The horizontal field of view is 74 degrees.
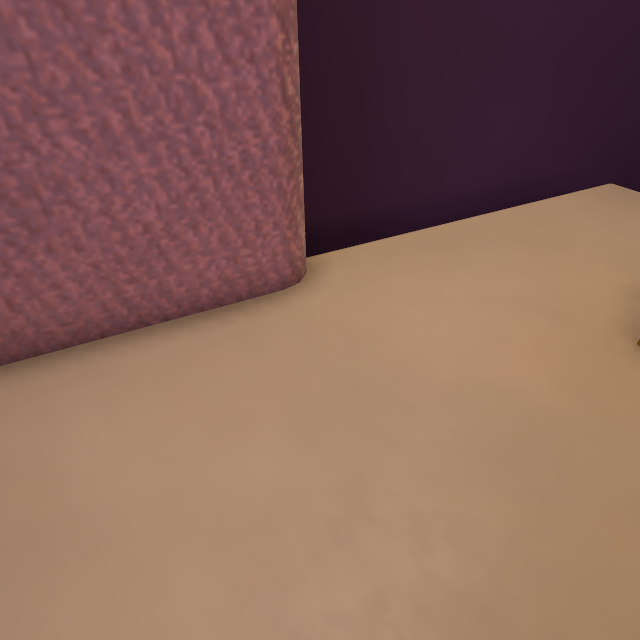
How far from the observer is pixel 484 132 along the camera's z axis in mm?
671

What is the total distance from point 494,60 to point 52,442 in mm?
715

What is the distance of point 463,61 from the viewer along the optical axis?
23.14 inches

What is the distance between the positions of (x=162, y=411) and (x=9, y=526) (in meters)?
0.12

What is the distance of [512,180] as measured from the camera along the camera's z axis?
2.484ft

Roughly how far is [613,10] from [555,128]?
0.17 metres

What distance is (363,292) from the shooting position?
0.50 meters

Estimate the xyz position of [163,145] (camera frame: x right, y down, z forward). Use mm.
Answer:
(-136, -152, 369)

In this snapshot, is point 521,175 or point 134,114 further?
point 521,175

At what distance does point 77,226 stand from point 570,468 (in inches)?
17.54

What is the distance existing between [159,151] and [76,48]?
0.288 ft

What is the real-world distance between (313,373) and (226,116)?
0.24 meters

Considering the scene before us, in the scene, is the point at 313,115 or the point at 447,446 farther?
the point at 313,115

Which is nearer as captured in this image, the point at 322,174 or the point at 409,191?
the point at 322,174

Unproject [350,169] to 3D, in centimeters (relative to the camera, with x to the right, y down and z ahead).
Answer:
(4.3, -21.3, 60.0)

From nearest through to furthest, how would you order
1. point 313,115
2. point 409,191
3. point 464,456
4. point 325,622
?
point 325,622 < point 464,456 < point 313,115 < point 409,191

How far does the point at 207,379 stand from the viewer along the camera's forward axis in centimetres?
39.0

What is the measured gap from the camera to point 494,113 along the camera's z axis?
2.164 ft

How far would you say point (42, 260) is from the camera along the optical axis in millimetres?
375

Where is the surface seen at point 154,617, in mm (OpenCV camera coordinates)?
(-93, 168, 238)

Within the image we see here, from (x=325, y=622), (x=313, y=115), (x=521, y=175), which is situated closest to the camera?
(x=325, y=622)

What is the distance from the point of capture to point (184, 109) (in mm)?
361

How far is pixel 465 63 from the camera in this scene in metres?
0.59
